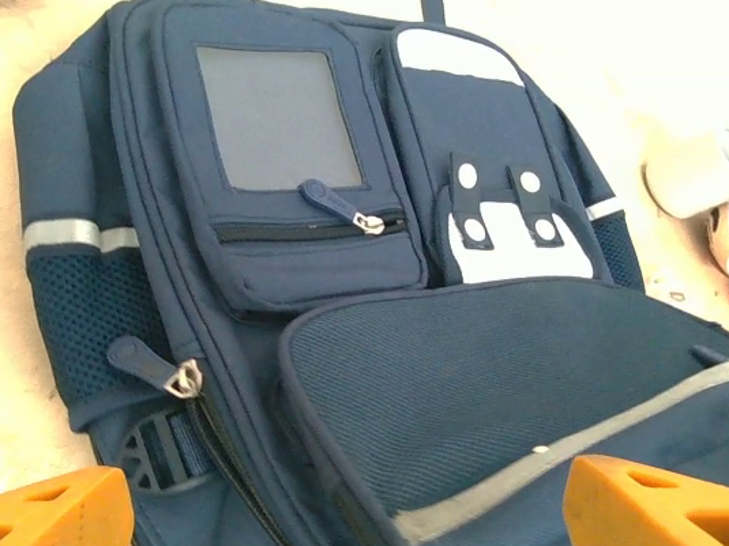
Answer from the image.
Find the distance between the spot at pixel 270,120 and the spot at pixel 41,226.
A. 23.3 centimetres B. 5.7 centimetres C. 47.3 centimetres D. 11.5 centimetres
D
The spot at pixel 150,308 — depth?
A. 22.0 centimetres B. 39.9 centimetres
A
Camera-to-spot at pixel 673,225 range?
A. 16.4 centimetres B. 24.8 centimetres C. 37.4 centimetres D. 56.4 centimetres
D
